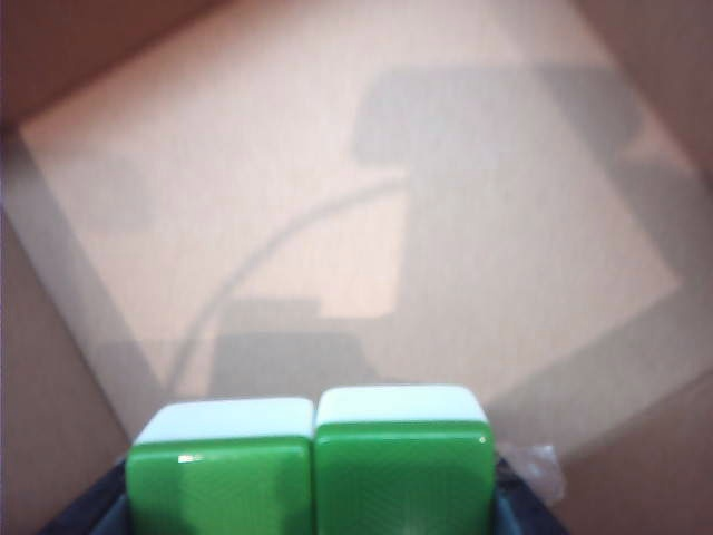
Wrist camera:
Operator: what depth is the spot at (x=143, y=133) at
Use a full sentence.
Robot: Seen from the camera, the spot at (x=143, y=133) lies at a depth of 6.4 inches.
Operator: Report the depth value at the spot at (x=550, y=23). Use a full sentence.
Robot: Looking through the camera, the spot at (x=550, y=23) is about 6.1 inches away.
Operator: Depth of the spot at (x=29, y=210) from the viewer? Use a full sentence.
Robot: From where the picture was taken, the spot at (x=29, y=210) is about 6.3 inches away.
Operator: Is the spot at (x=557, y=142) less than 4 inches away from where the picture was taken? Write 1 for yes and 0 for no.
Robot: 0
